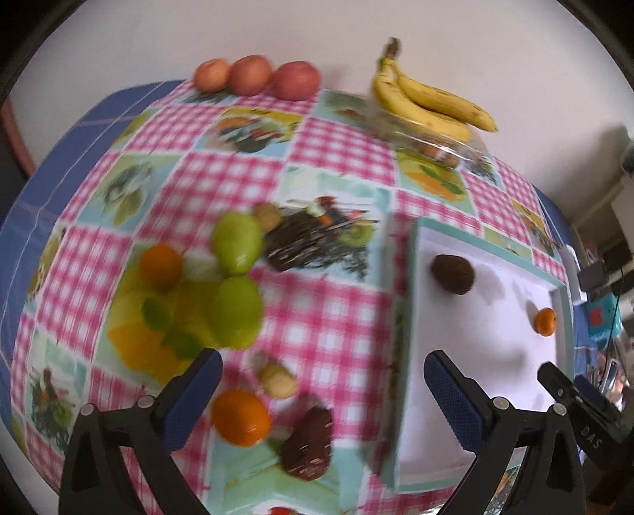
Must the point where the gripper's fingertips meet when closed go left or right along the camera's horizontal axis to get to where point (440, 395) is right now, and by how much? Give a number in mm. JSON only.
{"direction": "right", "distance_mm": 50}

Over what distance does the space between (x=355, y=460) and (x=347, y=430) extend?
2.7 cm

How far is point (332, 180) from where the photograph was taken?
0.23m

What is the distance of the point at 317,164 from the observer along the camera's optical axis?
0.23 m

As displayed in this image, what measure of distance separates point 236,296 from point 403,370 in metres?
0.12

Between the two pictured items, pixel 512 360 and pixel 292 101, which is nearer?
pixel 512 360

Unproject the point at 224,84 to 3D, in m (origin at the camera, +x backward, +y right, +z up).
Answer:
(-0.276, -0.156, 0.313)

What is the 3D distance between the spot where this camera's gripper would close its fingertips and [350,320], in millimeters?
55

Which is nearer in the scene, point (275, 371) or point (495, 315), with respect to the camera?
point (275, 371)

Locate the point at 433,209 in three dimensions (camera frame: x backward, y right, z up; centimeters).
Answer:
(-23.6, 12.2, 7.5)

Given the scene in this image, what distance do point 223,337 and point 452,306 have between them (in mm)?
188

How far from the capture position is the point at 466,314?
0.20 m

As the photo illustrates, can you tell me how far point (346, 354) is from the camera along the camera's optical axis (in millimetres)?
170

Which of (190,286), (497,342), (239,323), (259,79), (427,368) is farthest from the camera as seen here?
(259,79)

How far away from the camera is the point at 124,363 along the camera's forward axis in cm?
13.2

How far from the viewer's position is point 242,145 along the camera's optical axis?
0.758 feet

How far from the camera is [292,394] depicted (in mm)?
140

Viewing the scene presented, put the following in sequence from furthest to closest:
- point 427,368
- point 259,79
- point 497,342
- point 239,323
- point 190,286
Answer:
point 259,79
point 497,342
point 190,286
point 239,323
point 427,368

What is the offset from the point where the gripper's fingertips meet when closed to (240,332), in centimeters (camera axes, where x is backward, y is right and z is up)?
(-0.6, -4.7, 0.3)

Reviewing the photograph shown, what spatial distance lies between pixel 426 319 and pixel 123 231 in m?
0.29

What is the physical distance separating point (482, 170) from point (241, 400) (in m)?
0.46

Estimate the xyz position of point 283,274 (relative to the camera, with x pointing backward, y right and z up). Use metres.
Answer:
(-0.186, -0.028, 0.003)

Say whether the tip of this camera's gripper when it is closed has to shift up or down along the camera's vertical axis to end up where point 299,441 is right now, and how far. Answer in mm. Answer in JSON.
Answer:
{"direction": "down", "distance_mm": 62}

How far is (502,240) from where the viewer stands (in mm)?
244

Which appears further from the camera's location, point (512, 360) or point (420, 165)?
point (420, 165)

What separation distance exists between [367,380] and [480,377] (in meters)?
0.11

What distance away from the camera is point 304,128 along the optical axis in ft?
0.85
